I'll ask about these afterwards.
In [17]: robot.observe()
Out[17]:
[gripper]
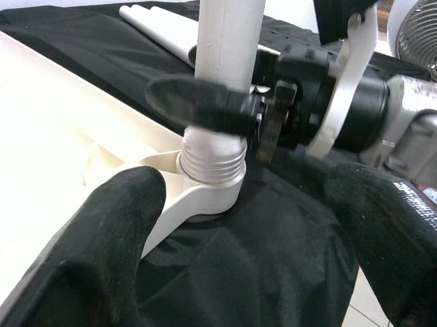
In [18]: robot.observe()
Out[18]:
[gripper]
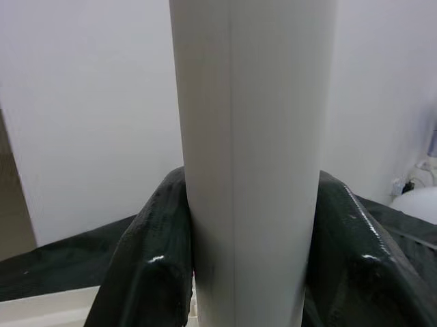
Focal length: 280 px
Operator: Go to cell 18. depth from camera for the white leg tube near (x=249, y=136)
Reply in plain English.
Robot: It's roughly 57 mm from the lens.
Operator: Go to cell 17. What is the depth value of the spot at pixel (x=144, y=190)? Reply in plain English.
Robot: The spot at pixel (x=144, y=190) sits about 82 mm away.
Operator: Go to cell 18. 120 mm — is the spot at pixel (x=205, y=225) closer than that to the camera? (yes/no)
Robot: Yes.
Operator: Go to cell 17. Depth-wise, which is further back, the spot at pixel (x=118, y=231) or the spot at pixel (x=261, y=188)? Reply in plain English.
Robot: The spot at pixel (x=261, y=188), by depth.
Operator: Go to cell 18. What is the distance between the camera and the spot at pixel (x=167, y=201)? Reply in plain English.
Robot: Looks like 68 mm.
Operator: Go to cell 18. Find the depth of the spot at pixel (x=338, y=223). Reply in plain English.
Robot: I'd say 61 mm.
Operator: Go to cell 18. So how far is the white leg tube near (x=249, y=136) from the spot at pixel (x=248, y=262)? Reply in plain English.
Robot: Approximately 30 mm.
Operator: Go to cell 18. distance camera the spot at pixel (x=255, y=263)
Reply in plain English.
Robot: Close to 65 mm.
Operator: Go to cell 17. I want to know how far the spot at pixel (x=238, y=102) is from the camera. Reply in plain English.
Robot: Around 149 mm.
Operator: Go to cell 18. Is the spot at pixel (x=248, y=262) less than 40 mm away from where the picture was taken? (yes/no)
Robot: No.
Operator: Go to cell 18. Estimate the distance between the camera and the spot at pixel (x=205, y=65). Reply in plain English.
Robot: 56 mm from the camera.
